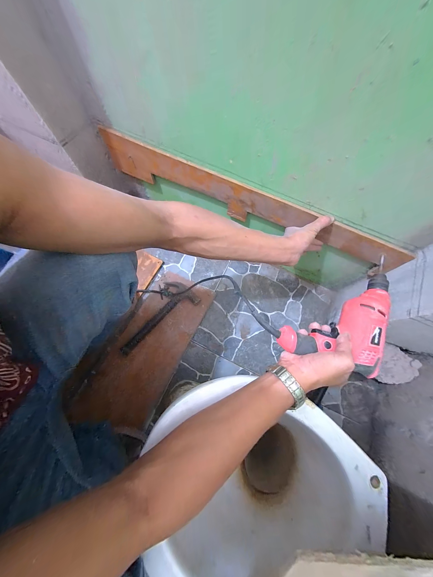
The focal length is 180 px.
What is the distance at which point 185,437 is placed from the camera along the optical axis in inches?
9.72

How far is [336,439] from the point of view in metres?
0.305

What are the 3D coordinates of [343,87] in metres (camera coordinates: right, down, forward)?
(0.174, -0.275, 0.251)

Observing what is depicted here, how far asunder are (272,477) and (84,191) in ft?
1.939

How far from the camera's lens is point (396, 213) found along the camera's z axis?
35.6cm

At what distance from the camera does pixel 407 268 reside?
1.302 feet

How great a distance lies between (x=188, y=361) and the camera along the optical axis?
575 millimetres

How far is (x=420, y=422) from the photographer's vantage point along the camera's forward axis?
0.411 m

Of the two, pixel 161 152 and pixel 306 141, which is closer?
pixel 306 141

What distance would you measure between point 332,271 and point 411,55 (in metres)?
0.433

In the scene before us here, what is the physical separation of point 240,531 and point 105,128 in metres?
0.942

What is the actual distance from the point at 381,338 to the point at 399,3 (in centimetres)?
41.1

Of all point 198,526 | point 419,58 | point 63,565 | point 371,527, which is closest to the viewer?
point 63,565

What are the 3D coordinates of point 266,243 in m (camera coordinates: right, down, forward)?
(0.102, -0.090, 0.370)

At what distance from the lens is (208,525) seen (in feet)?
1.057

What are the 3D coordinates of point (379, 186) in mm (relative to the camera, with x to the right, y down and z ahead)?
(299, -187, 337)

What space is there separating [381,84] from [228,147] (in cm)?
24.4

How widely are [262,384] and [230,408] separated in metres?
0.060

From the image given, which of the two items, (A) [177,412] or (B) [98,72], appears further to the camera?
(B) [98,72]

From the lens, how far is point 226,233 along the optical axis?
34.4 cm

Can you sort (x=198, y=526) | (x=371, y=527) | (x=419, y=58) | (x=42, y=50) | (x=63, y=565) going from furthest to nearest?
(x=42, y=50) > (x=198, y=526) > (x=371, y=527) > (x=419, y=58) > (x=63, y=565)

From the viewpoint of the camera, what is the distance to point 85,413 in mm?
508

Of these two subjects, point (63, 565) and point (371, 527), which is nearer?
point (63, 565)
